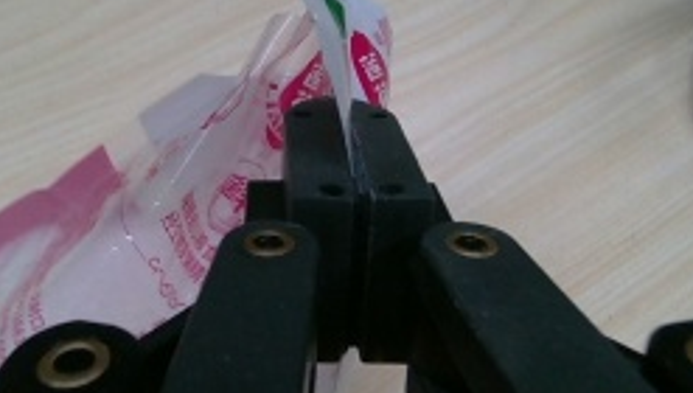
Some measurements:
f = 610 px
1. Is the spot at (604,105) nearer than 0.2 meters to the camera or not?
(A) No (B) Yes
(A) No
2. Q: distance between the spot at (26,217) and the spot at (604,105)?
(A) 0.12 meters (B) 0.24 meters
(B) 0.24 meters
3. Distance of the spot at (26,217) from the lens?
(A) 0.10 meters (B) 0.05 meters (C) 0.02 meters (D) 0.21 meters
(D) 0.21 meters
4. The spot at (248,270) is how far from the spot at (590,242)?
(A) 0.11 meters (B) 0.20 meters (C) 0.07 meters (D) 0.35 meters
(B) 0.20 meters
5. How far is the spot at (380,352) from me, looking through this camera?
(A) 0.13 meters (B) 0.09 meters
(B) 0.09 meters
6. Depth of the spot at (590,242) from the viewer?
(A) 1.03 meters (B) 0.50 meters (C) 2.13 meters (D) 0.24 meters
(D) 0.24 meters
